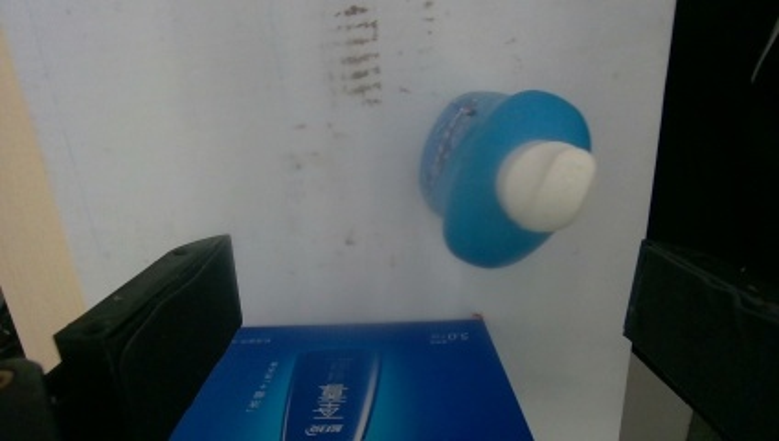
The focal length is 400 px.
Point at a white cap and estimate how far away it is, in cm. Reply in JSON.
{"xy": [548, 169], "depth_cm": 13.3}
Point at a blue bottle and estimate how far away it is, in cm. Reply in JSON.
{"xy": [508, 169], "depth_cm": 14.4}
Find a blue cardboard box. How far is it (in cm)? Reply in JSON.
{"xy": [394, 381], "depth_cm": 28.3}
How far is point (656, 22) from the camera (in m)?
0.298
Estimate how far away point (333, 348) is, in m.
0.324
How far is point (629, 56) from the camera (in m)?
0.304
